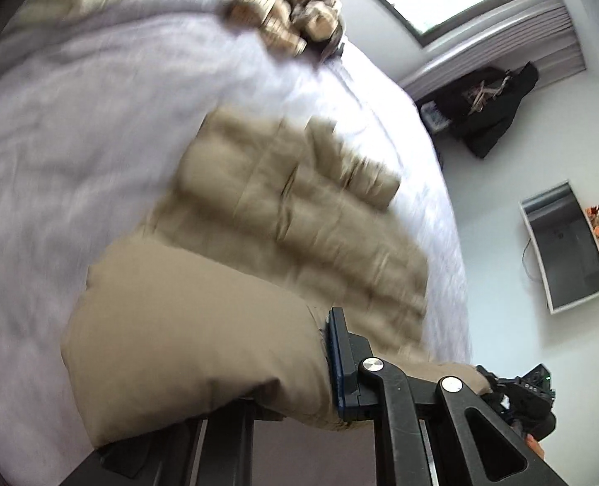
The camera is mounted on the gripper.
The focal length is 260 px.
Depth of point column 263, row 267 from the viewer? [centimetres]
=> About 31.3 centimetres from the camera.
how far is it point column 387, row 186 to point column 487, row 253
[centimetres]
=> Around 137.5 centimetres.
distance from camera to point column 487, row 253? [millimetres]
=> Depth: 1364 millimetres.
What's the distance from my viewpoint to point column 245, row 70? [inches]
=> 18.6 inches or so.
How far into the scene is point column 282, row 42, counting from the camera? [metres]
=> Roughly 0.570 metres from the viewpoint.
